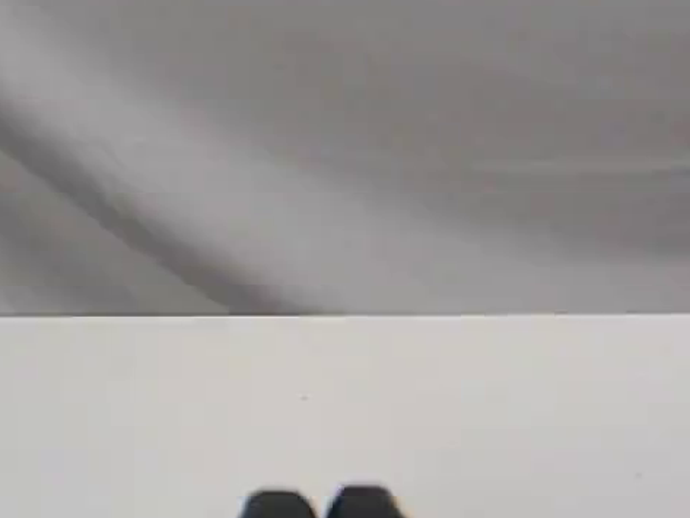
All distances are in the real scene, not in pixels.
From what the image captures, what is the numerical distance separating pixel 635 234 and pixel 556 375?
27.41 inches

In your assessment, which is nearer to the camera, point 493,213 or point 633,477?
point 633,477

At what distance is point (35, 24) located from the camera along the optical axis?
44.16 inches

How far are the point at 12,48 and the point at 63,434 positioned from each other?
0.62 m

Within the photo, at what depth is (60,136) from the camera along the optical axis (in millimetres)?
1174

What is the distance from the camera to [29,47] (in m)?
1.13

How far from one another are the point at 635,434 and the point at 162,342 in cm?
24.5

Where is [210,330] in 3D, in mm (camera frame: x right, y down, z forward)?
(-72, 38, 702)

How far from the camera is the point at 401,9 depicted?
1.15 meters

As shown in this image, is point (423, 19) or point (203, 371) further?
point (423, 19)

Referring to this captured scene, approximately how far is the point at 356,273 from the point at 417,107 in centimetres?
18.0

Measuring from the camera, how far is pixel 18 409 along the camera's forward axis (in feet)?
2.02

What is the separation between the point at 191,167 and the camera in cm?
120.2

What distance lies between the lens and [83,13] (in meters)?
1.12

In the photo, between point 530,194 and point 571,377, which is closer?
point 571,377

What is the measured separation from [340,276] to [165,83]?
0.26 metres

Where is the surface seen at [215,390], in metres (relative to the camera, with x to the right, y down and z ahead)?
(-0.063, 0.064, 0.637)

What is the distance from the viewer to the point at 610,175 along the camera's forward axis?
1279 millimetres

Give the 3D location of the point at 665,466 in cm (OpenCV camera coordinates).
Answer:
(14.0, 9.0, 57.9)

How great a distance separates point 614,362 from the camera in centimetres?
67.1

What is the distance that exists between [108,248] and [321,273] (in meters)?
0.21
